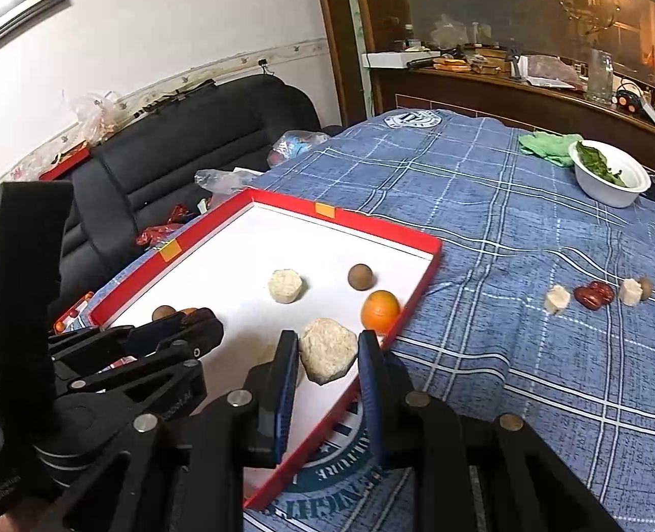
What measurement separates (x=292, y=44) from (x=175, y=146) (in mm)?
825

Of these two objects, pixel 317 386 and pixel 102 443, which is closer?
pixel 102 443

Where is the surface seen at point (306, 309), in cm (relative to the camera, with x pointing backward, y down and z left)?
(-26.4, 3.7, 1.8)

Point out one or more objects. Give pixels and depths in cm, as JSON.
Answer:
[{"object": "orange", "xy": [380, 310], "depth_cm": 21.9}, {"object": "red-rimmed white tray", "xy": [399, 232], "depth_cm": 29.6}, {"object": "green cloth", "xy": [549, 145], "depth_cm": 43.8}]

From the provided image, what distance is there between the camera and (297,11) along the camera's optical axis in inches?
47.46

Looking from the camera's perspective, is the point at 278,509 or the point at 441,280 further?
the point at 441,280

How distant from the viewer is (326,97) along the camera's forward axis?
1.52 metres

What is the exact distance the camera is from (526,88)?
0.60 m

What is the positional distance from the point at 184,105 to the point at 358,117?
32.68 inches

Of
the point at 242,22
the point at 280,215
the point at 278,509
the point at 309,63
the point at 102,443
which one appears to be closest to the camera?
the point at 102,443

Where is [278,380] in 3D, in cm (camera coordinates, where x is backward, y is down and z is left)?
(-8.3, 3.2, 1.4)

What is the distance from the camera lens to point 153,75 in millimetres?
986

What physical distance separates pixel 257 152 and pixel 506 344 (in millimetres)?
1176

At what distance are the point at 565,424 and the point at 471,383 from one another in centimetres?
8.1

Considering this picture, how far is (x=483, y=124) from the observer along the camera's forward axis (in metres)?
0.55

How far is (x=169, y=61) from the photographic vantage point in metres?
1.00

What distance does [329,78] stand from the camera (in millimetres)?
1484

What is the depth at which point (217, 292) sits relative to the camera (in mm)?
295
